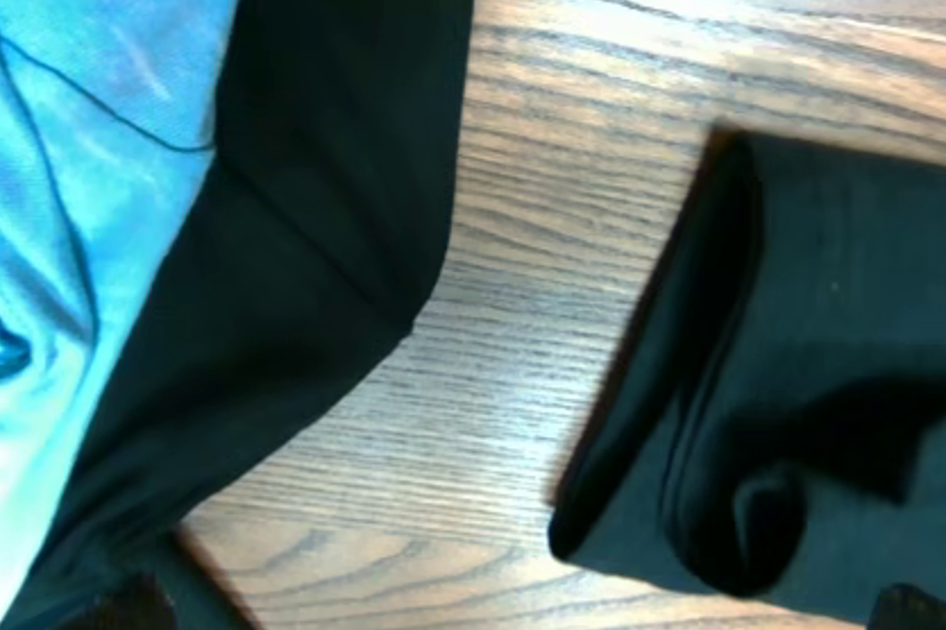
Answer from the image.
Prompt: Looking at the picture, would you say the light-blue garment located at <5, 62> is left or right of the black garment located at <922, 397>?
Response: left

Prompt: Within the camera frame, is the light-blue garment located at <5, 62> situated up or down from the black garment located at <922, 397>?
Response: up

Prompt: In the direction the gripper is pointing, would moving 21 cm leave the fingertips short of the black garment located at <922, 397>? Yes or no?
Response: no

